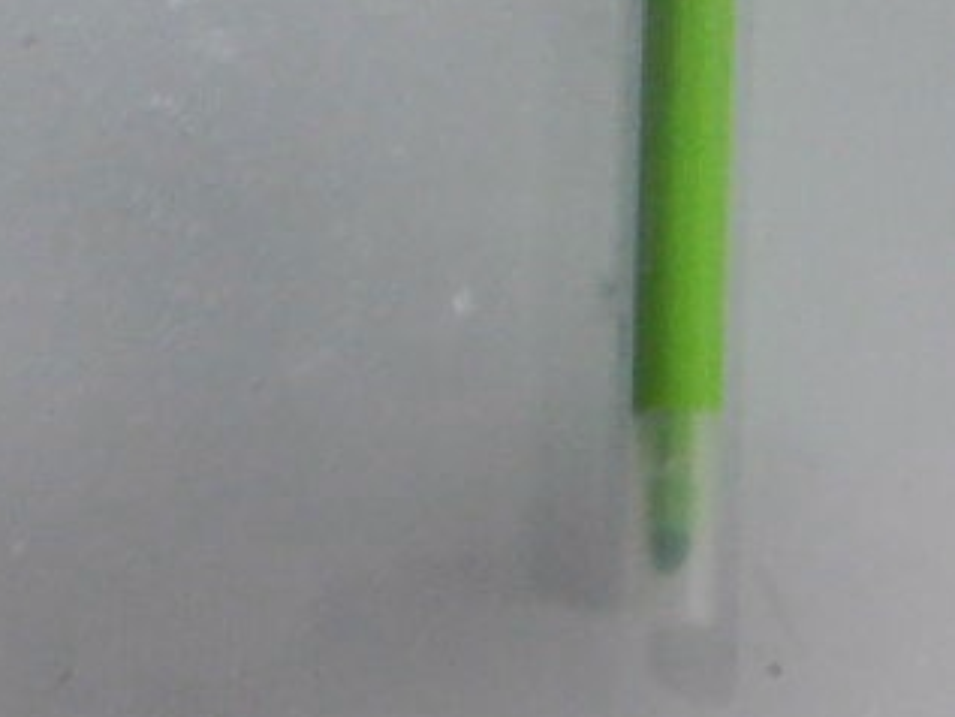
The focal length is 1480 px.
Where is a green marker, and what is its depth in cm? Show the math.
Location: (685, 185)
Edges: (641, 215), (728, 217)
Size in the image = √((728 − 641)² + (217 − 215)²) = 87 px
Actual size ≈ 1.5 cm
Depth = focal length × actual size ÷ size in the image = 1480 × 1.5 ÷ 87 = 25.5 cm
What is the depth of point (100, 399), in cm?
26.2
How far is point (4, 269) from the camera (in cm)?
26.3
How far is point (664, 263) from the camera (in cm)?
26.1
